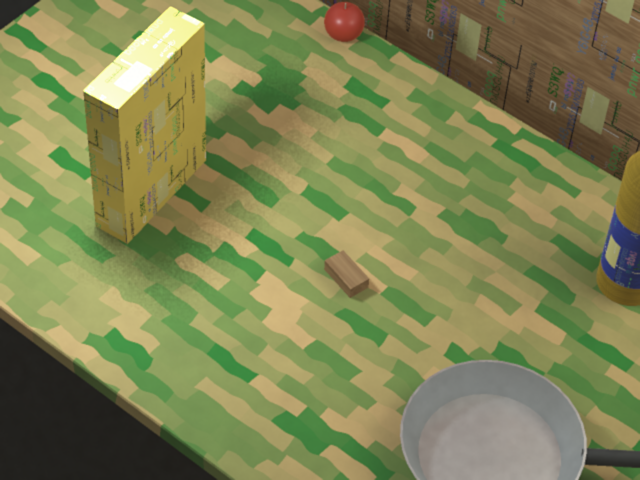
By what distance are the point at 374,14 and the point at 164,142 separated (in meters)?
0.822

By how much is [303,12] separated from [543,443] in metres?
0.854

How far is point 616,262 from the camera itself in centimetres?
241.5

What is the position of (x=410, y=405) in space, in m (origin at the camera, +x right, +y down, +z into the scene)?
(0.117, 0.215, 2.301)

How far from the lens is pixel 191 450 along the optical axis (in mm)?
2298

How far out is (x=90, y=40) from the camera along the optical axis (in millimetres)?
2746

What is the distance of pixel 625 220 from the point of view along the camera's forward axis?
2.349 meters

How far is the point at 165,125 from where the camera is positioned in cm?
242.7

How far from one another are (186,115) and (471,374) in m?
0.537

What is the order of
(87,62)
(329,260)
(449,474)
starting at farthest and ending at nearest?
1. (87,62)
2. (329,260)
3. (449,474)

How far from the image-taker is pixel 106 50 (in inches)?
107.63

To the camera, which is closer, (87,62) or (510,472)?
(510,472)

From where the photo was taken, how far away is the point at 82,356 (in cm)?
237.8

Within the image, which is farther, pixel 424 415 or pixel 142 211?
pixel 142 211

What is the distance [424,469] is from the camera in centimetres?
228.6

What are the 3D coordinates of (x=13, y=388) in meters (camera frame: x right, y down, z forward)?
(-0.573, 0.278, 3.314)

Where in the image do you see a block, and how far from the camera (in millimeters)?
(346, 274), 2456 millimeters

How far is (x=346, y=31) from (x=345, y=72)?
63 mm
